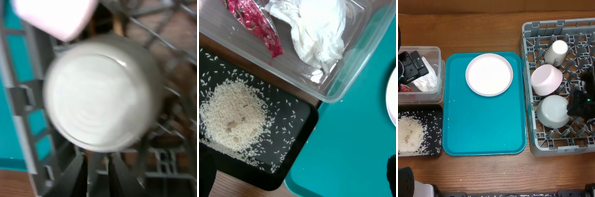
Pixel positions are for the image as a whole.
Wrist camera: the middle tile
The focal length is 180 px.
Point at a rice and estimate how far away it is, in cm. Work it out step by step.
Pixel: (233, 115)
Edges: (215, 141), (253, 91)
Apparent span = √((253 − 215)² + (141 − 91)²) = 63 px
Real span ≈ 12.6 cm
Distance = focal length × real span ÷ apparent span = 180 × 12.6 ÷ 63 = 36.0 cm
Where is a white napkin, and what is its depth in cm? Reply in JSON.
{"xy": [316, 26], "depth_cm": 28.6}
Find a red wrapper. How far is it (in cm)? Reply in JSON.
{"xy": [255, 23], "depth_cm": 28.6}
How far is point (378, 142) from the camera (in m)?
0.370
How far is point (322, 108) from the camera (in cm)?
34.7
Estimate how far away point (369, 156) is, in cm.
37.5
